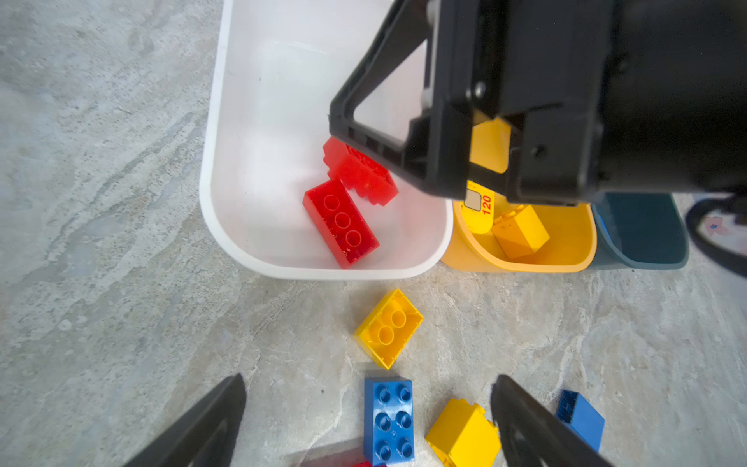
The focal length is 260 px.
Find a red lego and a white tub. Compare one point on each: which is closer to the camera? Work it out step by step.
Red lego: at (333, 211), depth ≈ 20.7 cm
White tub: at (291, 46), depth ≈ 26.0 cm
Comparison: 20.7 < 26.0
Answer: red lego
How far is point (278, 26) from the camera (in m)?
0.245
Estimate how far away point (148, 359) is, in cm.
16.5
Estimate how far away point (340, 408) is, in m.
0.194
